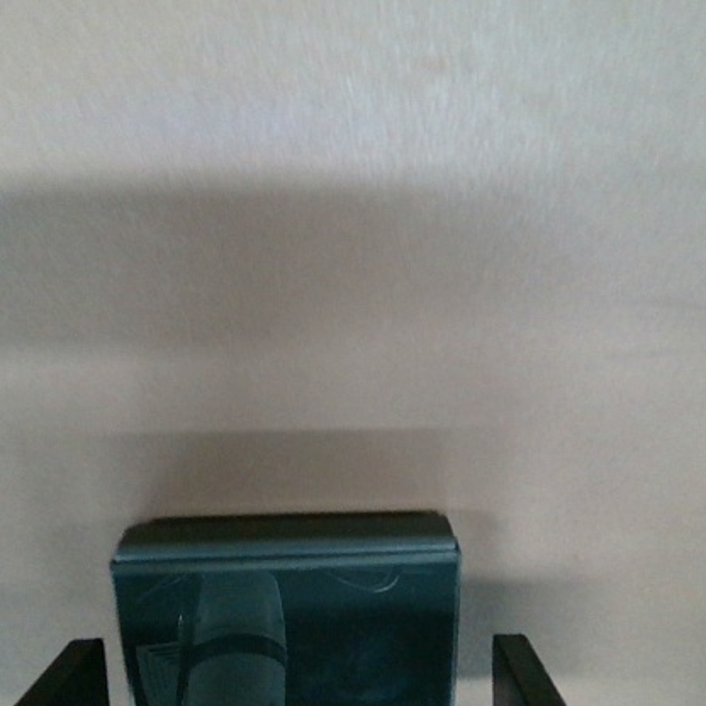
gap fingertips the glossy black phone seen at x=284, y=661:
2.8 centimetres
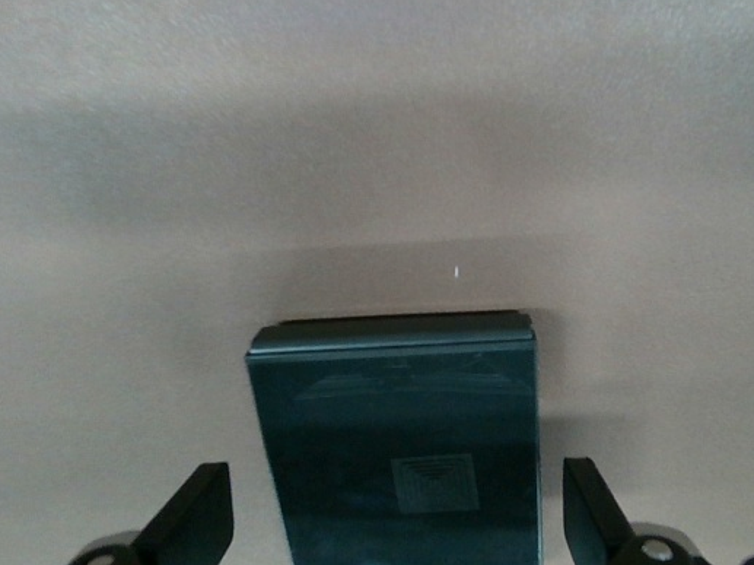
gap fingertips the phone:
2.6 centimetres
